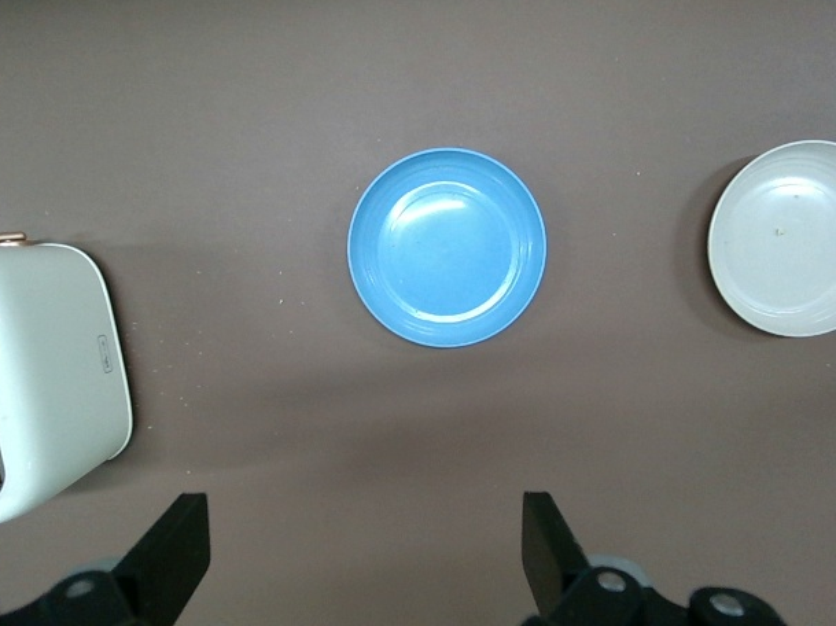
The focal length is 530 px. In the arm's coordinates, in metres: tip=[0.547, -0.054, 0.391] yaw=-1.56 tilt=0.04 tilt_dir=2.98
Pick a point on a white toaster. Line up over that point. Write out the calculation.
White toaster: pixel (35, 313)
Spot straight below the gripper: (394, 314)
Offset right in the picture ≈ -0.292 m
Offset up in the picture ≈ 0.022 m
Picture right, in the arm's axes = (cos(yaw), sin(yaw)) = (cos(-1.56), sin(-1.56)) = (0.011, -1.000)
Picture up, in the arm's axes = (-sin(yaw), cos(yaw)) = (1.000, 0.011)
Move = offset right · picture right + offset up · picture up = -0.292 · (0.011, -1.000) + 0.022 · (1.000, 0.011) = (0.019, 0.292) m
New position = tip + move = (0.547, -0.054) + (0.019, 0.292) = (0.566, 0.238) m
Length of the move = √(0.019² + 0.292²) = 0.293 m
Lined up already (within 0.02 m)? 0.293 ≥ 0.02, so no
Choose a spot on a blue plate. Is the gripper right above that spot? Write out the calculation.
Blue plate: pixel (446, 235)
Spot straight below the gripper: (394, 314)
Offset right in the picture ≈ 0.055 m
Offset up in the picture ≈ 0.079 m
Picture right, in the arm's axes = (cos(yaw), sin(yaw)) = (cos(-1.56), sin(-1.56)) = (0.011, -1.000)
Picture up, in the arm's axes = (-sin(yaw), cos(yaw)) = (1.000, 0.011)
Move = offset right · picture right + offset up · picture up = 0.055 · (0.011, -1.000) + 0.079 · (1.000, 0.011) = (0.080, -0.054) m
New position = tip + move = (0.547, -0.054) + (0.080, -0.054) = (0.627, -0.108) m
Length of the move = √(0.080² + (-0.054)²) = 0.097 m
Lined up (within 0.02 m)? 0.097 ≥ 0.02, so no
